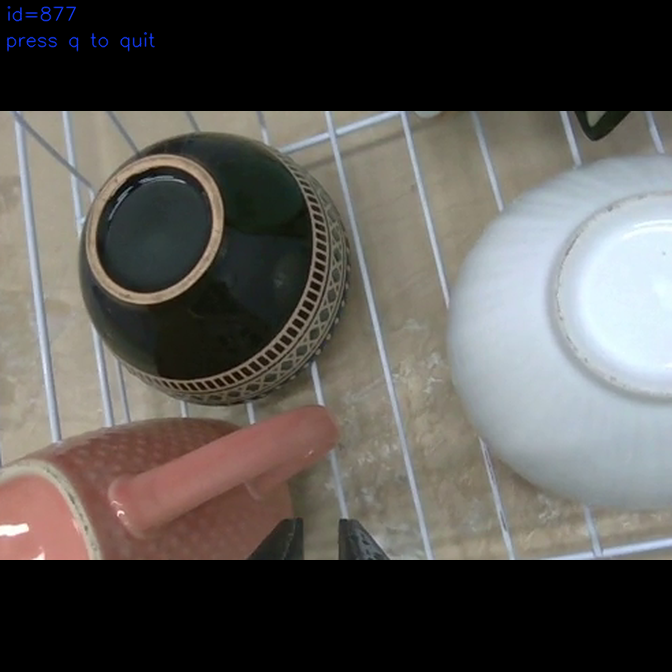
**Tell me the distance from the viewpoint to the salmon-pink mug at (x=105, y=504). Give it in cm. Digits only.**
15

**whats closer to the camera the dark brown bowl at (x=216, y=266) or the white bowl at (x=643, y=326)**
white bowl

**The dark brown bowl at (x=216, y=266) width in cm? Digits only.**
10

